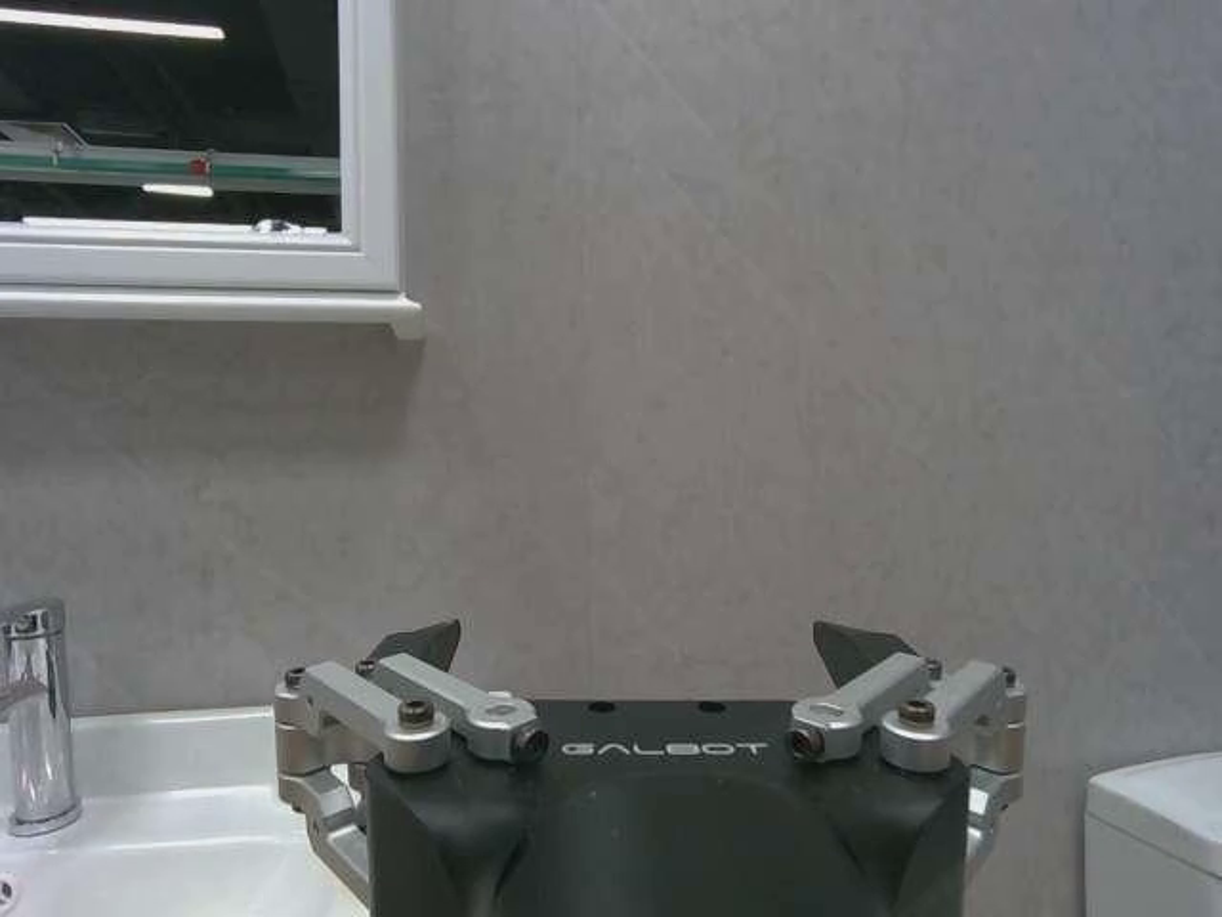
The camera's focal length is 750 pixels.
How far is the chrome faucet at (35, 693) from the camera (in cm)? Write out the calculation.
Real size ≈ 19.5 cm
Edges: (28, 605), (47, 834)
Size in pixels = √((47 − 28)² + (834 − 605)²) = 230 px
Distance = focal length × real size / size in pixels = 750 × 19.5 / 230 = 63.6 cm
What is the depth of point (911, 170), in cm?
86.5
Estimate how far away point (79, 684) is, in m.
0.701
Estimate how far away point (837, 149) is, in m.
0.848
